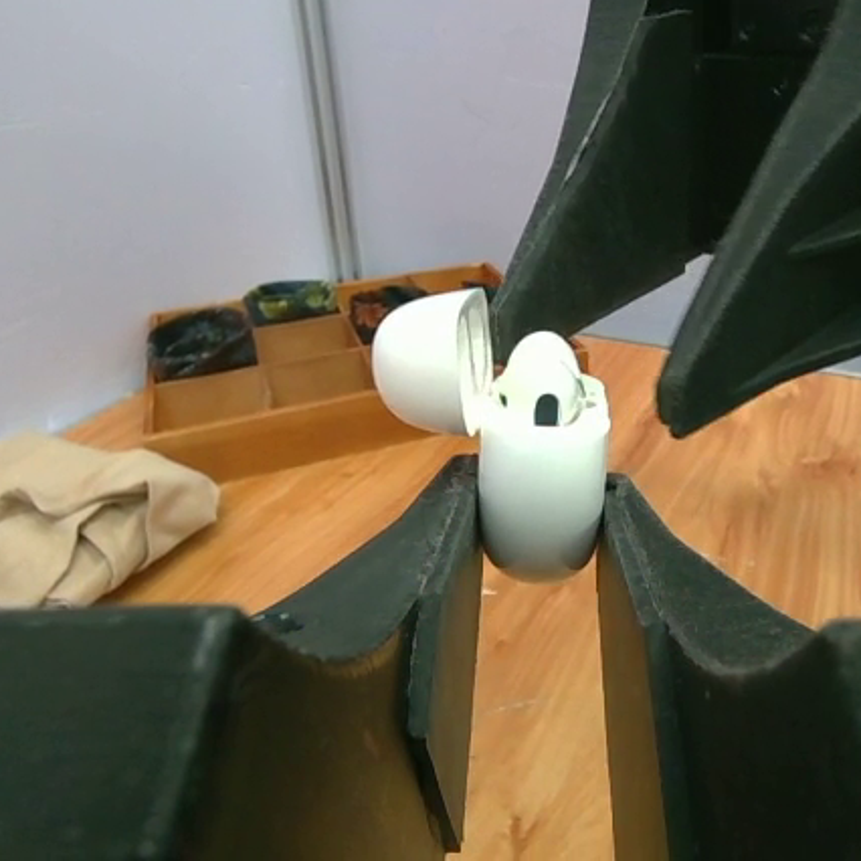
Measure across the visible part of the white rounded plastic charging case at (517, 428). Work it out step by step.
Actual size ≈ 4.6 cm
Endpoints: (428, 297), (595, 543)
Size in the image = √((595 - 428)² + (543 - 297)²) = 297 px
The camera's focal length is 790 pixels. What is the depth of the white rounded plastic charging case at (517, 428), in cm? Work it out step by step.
Distance from the camera = focal length × actual size / size in the image = 790 × 4.6 / 297 = 12.2 cm
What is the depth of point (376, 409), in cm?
60.9
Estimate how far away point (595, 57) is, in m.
0.167
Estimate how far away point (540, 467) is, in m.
0.115
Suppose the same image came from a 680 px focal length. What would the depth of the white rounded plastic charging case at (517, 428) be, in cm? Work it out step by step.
Distance from the camera = focal length × actual size / size in the image = 680 × 4.6 / 297 = 10.5 cm
